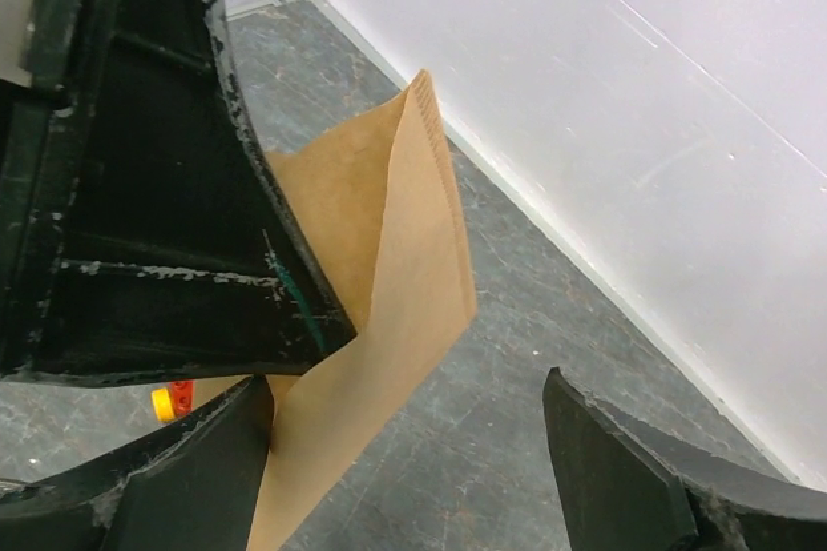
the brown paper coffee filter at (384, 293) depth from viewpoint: 147 millimeters.
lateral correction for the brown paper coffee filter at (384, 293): Left by 6 millimeters.
